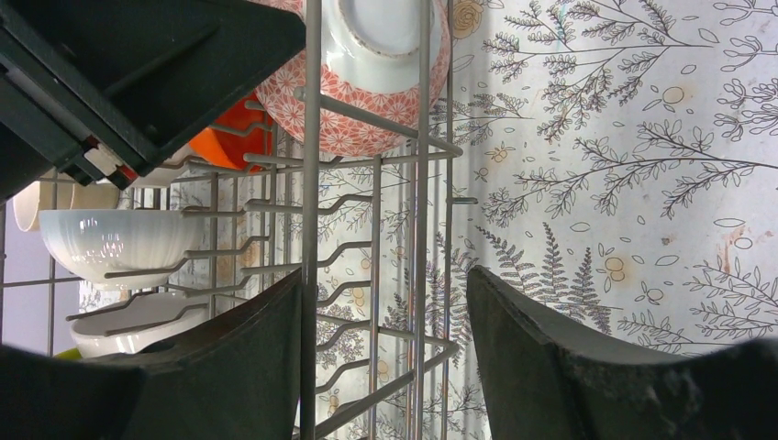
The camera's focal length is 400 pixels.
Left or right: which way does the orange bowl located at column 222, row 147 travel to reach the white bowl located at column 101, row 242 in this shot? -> Left
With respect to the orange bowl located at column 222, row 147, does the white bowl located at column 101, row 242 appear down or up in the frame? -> Down
